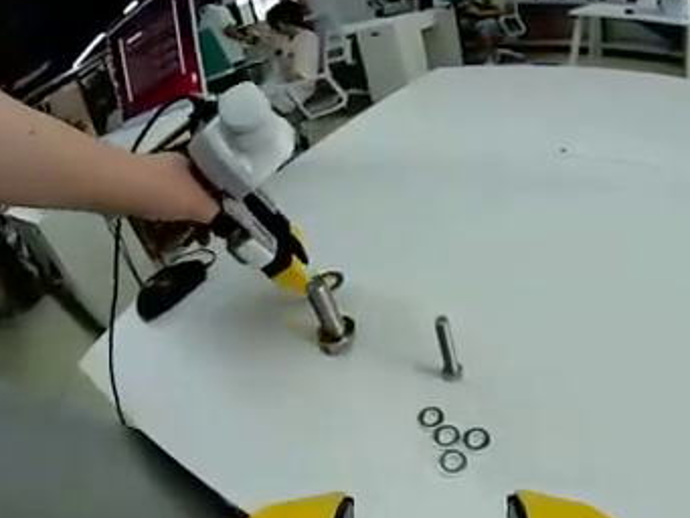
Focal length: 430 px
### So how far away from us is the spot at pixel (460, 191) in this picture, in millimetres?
Close to 529 millimetres.

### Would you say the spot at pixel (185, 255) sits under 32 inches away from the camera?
yes

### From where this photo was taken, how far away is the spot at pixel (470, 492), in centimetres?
Roughly 22.8 centimetres.

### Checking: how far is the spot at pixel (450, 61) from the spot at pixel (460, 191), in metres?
~3.807 metres

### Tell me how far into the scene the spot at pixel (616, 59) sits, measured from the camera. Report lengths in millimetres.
Its depth is about 3654 millimetres.

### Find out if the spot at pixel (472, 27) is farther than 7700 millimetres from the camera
no

